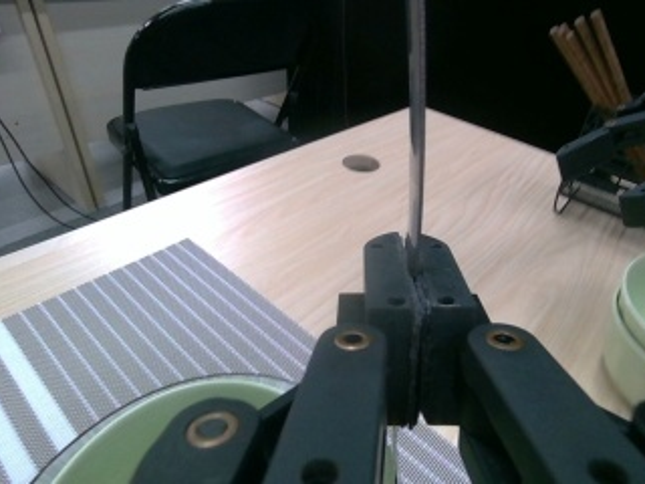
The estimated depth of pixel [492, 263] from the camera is 41 centimeters.
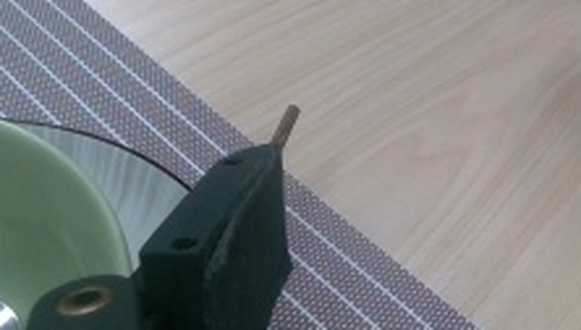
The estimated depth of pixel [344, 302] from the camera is 20 centimeters.
